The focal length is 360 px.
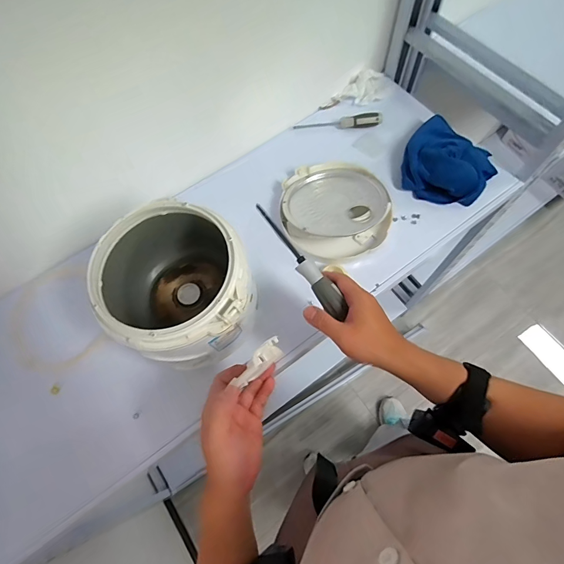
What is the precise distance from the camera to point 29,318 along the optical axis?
64.0 cm

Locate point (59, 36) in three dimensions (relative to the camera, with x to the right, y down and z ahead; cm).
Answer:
(-39.1, -43.1, 63.0)

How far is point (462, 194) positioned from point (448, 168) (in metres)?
0.06

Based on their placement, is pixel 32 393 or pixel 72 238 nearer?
pixel 32 393

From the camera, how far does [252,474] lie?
410 millimetres

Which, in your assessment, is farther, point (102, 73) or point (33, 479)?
point (102, 73)

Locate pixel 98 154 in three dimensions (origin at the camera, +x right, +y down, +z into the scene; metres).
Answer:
(-0.371, -0.257, 0.725)

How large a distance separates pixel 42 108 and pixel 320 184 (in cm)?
52.6

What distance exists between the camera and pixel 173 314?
0.54 m

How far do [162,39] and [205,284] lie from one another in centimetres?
51.7

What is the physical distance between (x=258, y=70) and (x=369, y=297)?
593mm

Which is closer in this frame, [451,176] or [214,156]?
[451,176]

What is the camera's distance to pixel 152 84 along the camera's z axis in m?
0.74

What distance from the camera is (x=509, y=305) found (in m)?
1.66

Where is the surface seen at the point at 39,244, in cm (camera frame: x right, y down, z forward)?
(-44.2, -6.8, 65.2)

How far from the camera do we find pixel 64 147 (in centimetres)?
68.3

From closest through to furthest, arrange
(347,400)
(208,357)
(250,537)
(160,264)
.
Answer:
1. (250,537)
2. (208,357)
3. (160,264)
4. (347,400)

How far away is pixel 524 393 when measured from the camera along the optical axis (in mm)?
387

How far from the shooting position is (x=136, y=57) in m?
0.70

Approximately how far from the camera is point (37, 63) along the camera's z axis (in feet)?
2.06

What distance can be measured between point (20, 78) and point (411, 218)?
2.417 ft

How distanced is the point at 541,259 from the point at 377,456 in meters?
1.51

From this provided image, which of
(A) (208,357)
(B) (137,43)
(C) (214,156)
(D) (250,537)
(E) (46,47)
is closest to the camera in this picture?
(D) (250,537)
